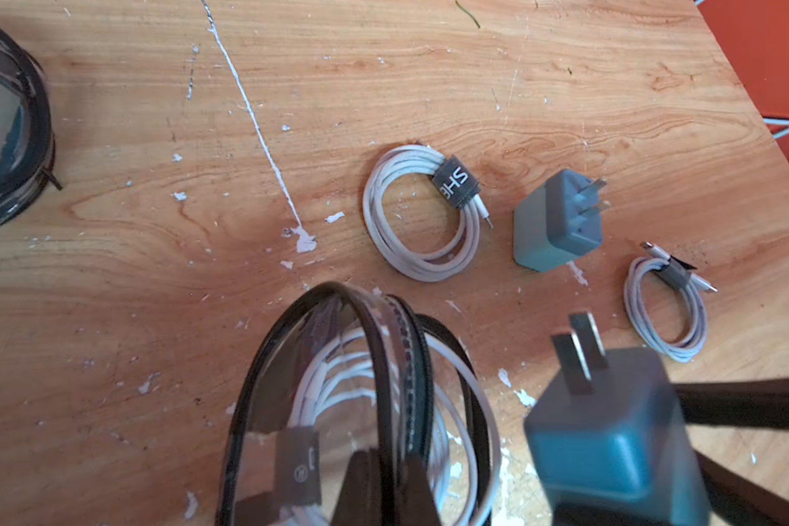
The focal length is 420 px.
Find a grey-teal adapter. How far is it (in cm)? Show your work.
Location: (556, 215)
Endpoints: (549, 269), (569, 170)
Apparent size = sqrt((569 - 549)^2 + (269 - 170)^2) = 101 px
True size: about 5.3 cm
Depth = focal length * true size / apparent size = 420 * 5.3 / 101 = 22.0 cm
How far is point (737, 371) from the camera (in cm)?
29.4
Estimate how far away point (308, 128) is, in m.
0.226
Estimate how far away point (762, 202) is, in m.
0.396
